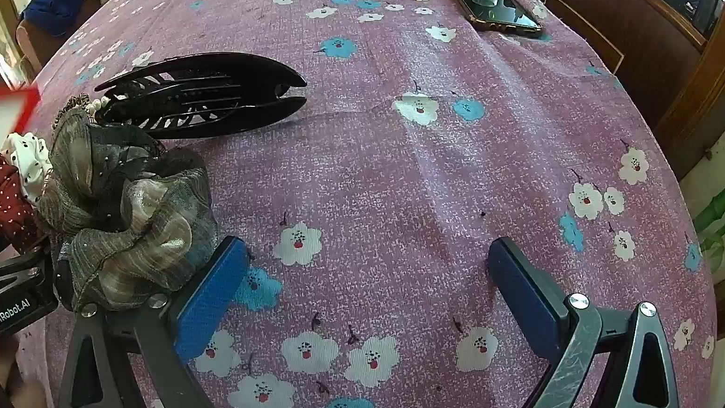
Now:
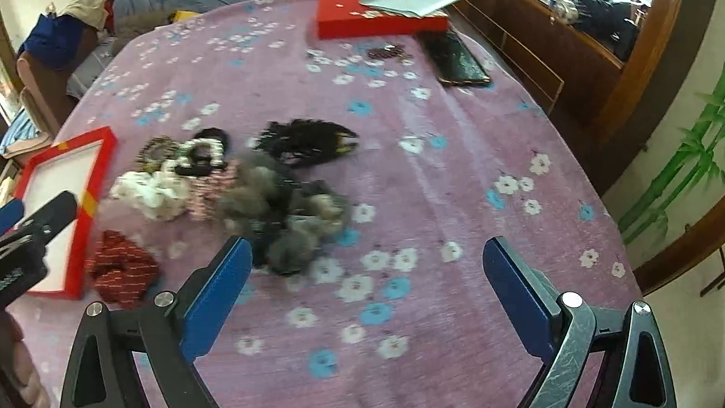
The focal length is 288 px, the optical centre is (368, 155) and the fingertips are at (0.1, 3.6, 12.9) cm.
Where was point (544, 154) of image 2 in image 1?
[639, 150]
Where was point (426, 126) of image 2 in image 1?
[446, 80]
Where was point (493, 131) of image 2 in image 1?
[559, 101]
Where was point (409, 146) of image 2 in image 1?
[412, 111]
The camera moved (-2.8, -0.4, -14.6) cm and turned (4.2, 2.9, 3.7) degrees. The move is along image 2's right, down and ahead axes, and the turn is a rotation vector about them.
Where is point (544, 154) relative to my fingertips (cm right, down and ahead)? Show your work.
Same point in image 1: (639, 150)
Lens distortion: too large to triangulate
Estimated depth ≈ 28.9 cm
Right of the camera ≈ 20.4 cm
Down from the camera ≈ -0.1 cm
From the fingertips = (right, down, depth) - fingertips = (20.4, -0.1, 28.9) - (0.1, 3.6, 12.9) = (20.3, -3.7, 16.0) cm
Would the fingertips close on that exact spot? no
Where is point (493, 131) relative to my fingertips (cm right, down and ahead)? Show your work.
Same point in image 1: (559, 101)
Lens distortion: too large to triangulate
Estimated depth ≈ 31.9 cm
Right of the camera ≈ 14.9 cm
Down from the camera ≈ -2.9 cm
From the fingertips = (right, down, depth) - fingertips = (14.9, -2.9, 31.9) - (0.1, 3.6, 12.9) = (14.8, -6.5, 19.0) cm
Would the fingertips close on that exact spot? no
